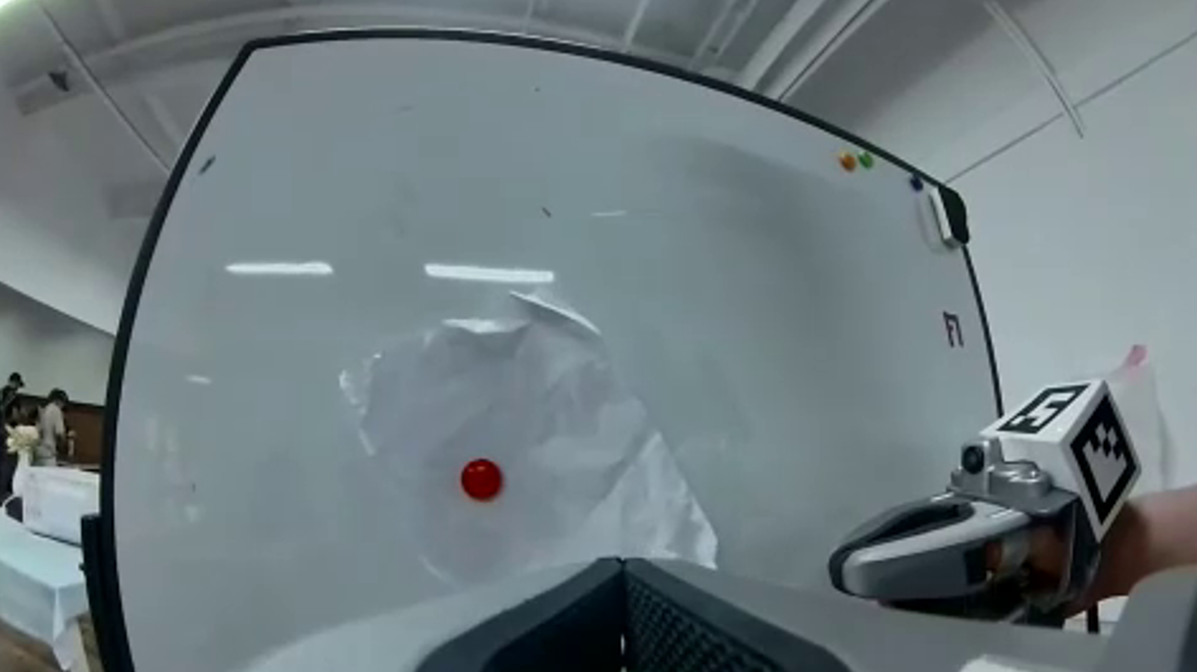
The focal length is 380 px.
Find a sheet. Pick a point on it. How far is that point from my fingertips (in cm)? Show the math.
Where the fingertips would meet: at (646, 550), depth ≈ 11.0 cm
Sheet: at (533, 429), depth ≈ 29.8 cm
Forward = object depth − fingertip depth = 29.8 − 11.0 = 18.8 cm
Right of the fingertips ≈ -7.7 cm
Down from the fingertips ≈ -1.0 cm
Total distance = √(forward² + right² + down²) = √(18.8² + (-7.7)² + (-1.0)²) = 20.3 cm
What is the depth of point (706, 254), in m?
0.385
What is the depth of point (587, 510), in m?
0.287
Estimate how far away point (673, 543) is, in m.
0.275
